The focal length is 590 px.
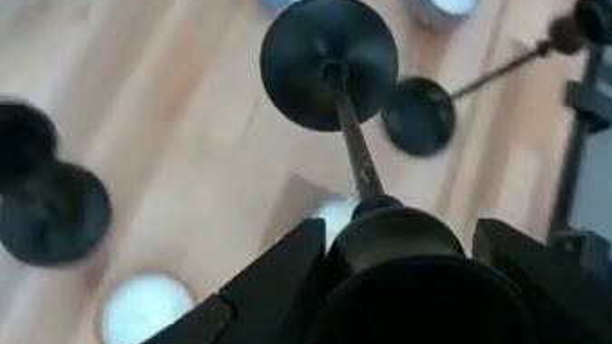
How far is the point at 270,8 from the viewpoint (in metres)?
0.490

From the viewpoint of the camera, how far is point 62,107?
436 mm

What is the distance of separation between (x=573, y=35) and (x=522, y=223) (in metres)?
0.245

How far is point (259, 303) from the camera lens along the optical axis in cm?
7.3

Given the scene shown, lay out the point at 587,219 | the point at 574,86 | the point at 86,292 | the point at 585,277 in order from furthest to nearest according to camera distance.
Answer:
the point at 587,219
the point at 574,86
the point at 86,292
the point at 585,277

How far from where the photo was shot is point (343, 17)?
0.654ft

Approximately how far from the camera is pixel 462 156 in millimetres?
527

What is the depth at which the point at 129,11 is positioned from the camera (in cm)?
46.9

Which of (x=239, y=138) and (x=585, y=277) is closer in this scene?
(x=585, y=277)

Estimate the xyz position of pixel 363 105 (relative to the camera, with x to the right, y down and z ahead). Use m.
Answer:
(0.020, -0.023, 0.204)

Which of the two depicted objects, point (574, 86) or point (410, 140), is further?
point (574, 86)

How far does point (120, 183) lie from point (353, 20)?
0.934 ft

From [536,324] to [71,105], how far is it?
16.50 inches

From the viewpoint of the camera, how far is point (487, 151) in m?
0.537

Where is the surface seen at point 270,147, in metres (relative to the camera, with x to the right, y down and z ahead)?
(-0.027, -0.020, 0.475)

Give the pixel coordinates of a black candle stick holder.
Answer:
(344, 125)

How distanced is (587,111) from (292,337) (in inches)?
23.35

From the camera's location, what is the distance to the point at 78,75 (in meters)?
0.445
